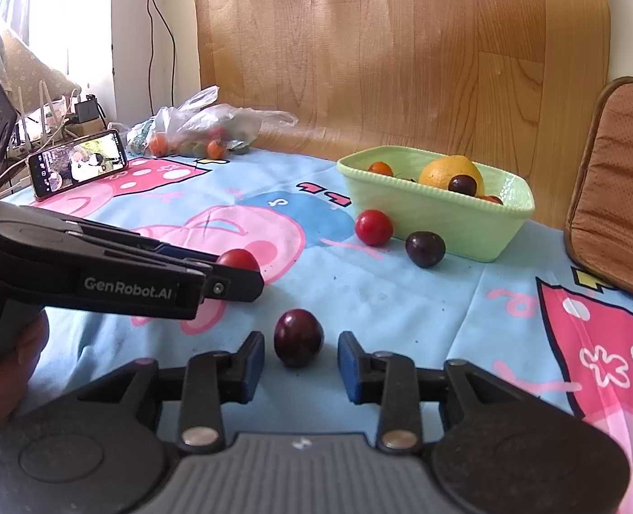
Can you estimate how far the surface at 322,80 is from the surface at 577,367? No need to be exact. 51 cm
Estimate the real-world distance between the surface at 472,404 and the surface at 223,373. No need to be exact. 7 cm
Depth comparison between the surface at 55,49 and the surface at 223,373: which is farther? The surface at 55,49
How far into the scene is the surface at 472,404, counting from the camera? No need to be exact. 6 cm
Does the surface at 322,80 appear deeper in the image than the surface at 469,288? Yes
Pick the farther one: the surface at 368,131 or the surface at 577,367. The surface at 368,131
